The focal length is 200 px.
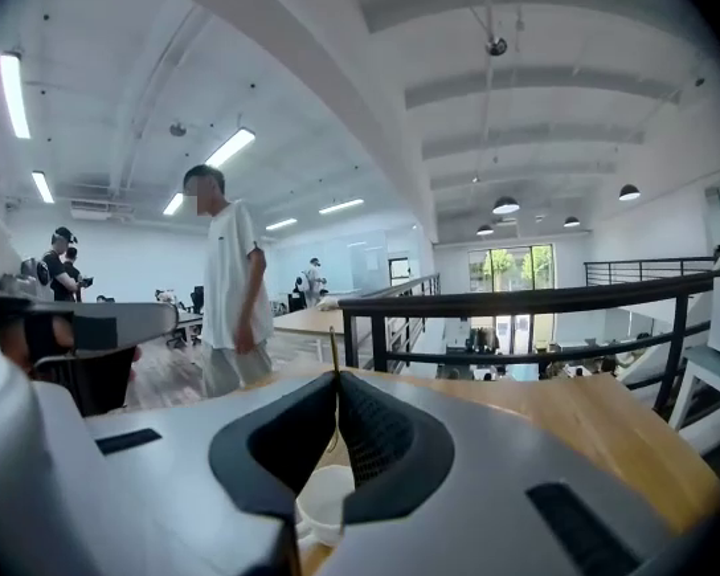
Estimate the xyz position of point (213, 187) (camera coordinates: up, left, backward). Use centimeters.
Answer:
(47.1, 68.1, -72.4)

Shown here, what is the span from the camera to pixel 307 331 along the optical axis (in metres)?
1.249

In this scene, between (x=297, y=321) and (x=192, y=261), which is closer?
(x=297, y=321)

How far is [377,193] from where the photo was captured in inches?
186.94

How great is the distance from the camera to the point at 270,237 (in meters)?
5.553

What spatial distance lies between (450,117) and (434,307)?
347.2 cm

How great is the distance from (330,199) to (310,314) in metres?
4.169

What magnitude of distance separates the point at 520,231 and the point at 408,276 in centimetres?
330.0

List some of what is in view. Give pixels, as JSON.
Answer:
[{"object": "cup", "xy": [324, 505]}, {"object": "spoon handle", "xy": [334, 347]}]

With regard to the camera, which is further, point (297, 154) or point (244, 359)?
point (297, 154)

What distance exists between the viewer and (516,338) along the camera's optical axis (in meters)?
4.933

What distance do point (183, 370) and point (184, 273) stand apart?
10.522ft

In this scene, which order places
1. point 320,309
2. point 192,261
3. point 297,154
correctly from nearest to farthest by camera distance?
point 320,309
point 297,154
point 192,261

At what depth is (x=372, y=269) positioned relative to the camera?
195.74 inches

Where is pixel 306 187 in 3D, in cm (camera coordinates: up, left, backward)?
(257.0, 133.9, -459.2)

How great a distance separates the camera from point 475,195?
15.140 ft

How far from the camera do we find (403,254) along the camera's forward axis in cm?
505.2

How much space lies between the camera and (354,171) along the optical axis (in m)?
4.130
